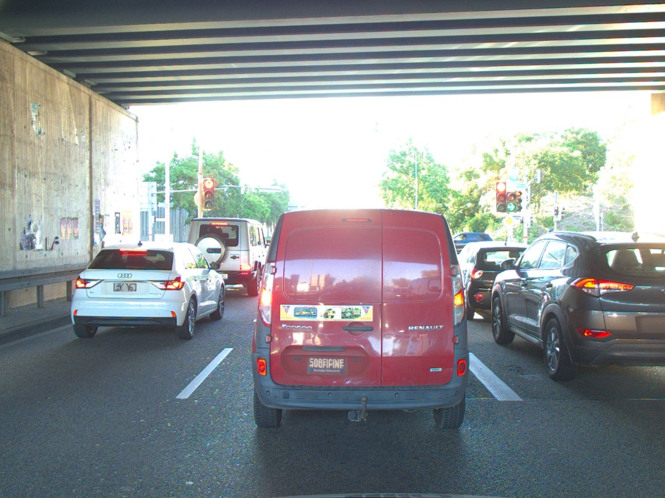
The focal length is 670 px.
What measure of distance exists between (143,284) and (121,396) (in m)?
3.31

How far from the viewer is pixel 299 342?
5.08 m

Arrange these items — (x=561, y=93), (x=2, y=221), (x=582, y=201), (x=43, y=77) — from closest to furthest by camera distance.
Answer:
1. (x=2, y=221)
2. (x=43, y=77)
3. (x=561, y=93)
4. (x=582, y=201)

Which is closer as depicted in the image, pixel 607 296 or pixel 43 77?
pixel 607 296

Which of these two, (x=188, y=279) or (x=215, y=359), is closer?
(x=215, y=359)

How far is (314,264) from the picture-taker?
5.08m

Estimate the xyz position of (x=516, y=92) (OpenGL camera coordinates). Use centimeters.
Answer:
(502, 407, -1809)

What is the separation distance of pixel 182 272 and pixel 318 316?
552 cm

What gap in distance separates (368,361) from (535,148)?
67.3 m

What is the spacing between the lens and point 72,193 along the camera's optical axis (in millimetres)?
15444

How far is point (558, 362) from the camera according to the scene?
752 centimetres

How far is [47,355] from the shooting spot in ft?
28.7

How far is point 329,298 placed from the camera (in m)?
5.05

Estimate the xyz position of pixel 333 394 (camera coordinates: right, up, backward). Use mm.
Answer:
(10, -1036, -5015)

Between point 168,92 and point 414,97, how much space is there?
682 centimetres

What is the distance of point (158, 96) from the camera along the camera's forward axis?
61.5 ft

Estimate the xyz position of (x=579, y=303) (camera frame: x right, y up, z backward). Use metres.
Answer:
(2.63, -0.56, -7.06)

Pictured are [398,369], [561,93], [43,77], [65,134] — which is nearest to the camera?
[398,369]

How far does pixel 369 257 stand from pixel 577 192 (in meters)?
72.8

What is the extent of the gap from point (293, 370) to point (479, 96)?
1503 centimetres

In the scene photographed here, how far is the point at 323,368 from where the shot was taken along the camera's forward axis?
16.6 feet

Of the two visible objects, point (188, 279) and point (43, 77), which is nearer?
point (188, 279)

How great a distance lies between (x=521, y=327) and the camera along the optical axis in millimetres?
8997
